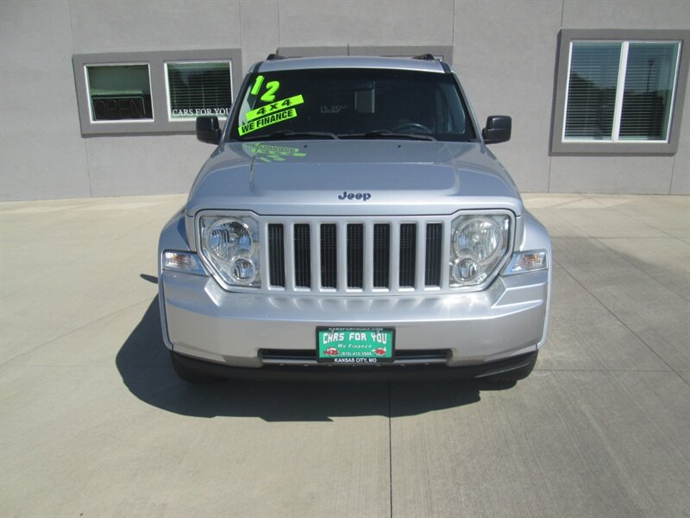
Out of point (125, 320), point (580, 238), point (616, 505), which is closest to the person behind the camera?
point (616, 505)

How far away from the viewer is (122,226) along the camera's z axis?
8773 mm

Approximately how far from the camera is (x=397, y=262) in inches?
124

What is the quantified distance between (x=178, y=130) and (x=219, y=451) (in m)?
8.28

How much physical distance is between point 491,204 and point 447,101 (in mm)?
1783

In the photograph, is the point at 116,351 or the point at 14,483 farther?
the point at 116,351

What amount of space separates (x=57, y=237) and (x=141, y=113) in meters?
3.44

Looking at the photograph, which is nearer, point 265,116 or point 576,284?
point 265,116

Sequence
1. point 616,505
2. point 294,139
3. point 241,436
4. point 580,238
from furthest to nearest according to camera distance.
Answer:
point 580,238, point 294,139, point 241,436, point 616,505

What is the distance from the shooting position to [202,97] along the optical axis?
10734mm

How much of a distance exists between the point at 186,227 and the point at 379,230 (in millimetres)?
1010

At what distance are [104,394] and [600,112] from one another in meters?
9.36

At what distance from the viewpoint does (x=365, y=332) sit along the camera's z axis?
10.1 feet

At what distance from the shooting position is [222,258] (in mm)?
3252

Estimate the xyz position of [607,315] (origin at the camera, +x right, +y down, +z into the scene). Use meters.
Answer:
(2.17, 0.47, 5.22)

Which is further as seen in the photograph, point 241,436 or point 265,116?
point 265,116

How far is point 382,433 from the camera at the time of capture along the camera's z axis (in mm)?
3469

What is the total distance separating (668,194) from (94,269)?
30.1 feet

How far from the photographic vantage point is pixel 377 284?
3.22 metres

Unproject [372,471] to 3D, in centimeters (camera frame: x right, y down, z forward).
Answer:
(13, 106, 313)

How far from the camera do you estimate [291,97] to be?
15.3 ft

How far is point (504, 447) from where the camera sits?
3326 millimetres

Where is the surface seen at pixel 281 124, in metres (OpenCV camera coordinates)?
(-0.45, -0.96, 4.50)
